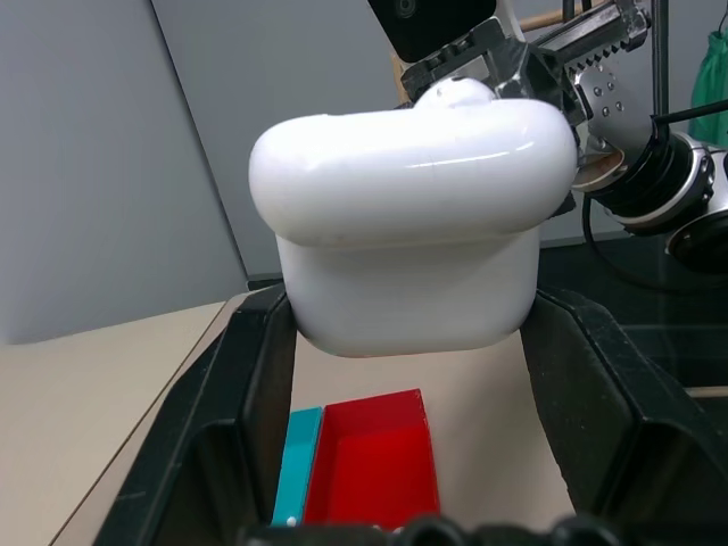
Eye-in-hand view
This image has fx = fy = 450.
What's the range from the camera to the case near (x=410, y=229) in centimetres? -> 6.9 centimeters
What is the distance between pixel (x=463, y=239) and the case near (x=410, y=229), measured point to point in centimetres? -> 1.0 centimeters
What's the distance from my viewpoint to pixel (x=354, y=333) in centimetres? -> 8.8 centimeters
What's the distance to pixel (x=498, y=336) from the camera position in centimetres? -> 8.8 centimeters
